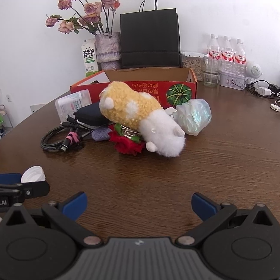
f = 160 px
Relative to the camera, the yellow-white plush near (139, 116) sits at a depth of 21.7cm.
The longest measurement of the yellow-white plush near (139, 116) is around 13.2cm.
